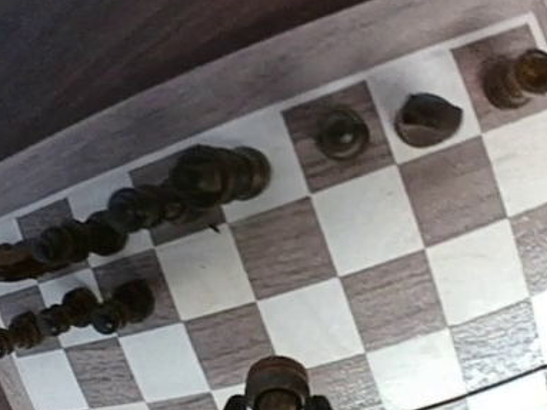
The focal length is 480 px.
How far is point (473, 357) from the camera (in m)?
0.151
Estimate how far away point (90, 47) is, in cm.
20.3
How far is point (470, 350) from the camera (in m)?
0.151
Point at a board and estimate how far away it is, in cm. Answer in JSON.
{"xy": [433, 279], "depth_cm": 15.4}
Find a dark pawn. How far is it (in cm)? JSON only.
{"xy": [426, 119], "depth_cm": 11.7}
